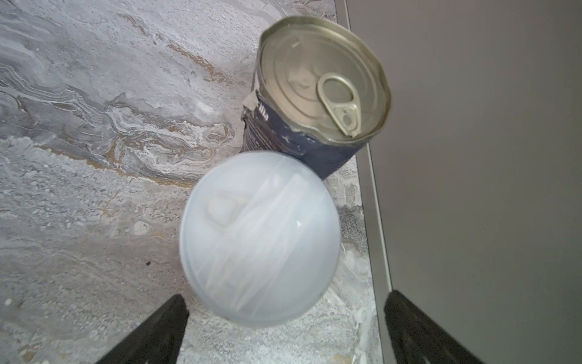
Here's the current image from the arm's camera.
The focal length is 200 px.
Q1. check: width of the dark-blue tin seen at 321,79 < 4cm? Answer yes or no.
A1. No.

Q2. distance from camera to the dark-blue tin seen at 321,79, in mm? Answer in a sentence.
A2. From where the picture was taken, the dark-blue tin seen at 321,79 is about 102mm away.

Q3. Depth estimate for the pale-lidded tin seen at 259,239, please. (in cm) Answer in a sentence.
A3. From where the picture was taken, the pale-lidded tin seen at 259,239 is about 9.0cm away.

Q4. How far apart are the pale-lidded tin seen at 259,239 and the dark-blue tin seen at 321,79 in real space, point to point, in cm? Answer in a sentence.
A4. A straight line from the pale-lidded tin seen at 259,239 to the dark-blue tin seen at 321,79 would be 7.9cm long.

